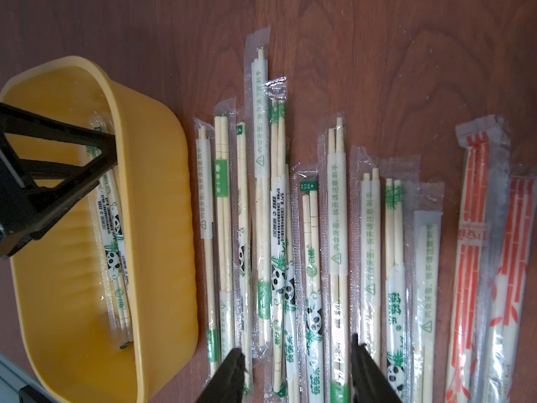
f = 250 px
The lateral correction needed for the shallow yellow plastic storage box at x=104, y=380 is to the left.
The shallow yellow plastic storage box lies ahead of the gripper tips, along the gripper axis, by 3.1 in.
